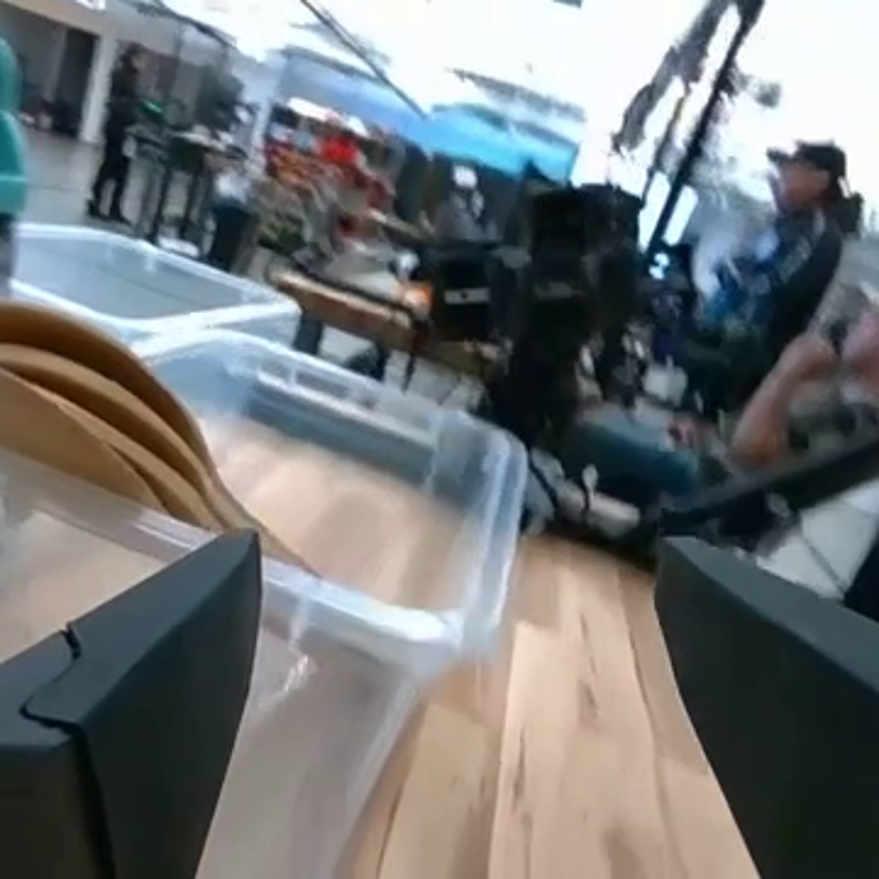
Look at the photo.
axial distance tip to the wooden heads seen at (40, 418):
10 cm
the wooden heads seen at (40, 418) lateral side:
left
